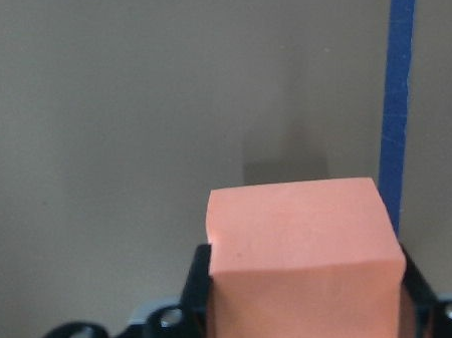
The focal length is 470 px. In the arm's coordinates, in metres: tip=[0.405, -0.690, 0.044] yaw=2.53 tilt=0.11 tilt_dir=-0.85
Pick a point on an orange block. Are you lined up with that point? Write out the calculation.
Orange block: at (307, 260)
Going straight down, the gripper lands at: (299, 269)
Offset right in the picture ≈ 0.003 m
Offset up in the picture ≈ 0.013 m
Picture right, in the arm's axes = (cos(yaw), sin(yaw)) = (cos(2.53), sin(2.53)) = (-0.819, 0.574)
Picture up, in the arm's axes = (-sin(yaw), cos(yaw)) = (-0.574, -0.819)
Move = offset right × picture right + offset up × picture up = 0.003 × (-0.819, 0.574) + 0.013 × (-0.574, -0.819) = (-0.010, -0.009) m
Goal = tip + move = (0.405, -0.690) + (-0.010, -0.009) = (0.395, -0.699) m
Length of the move = √((-0.010)² + (-0.009)²) = 0.013 m
Lined up (within 0.02 m)? 0.013 < 0.02, so yes
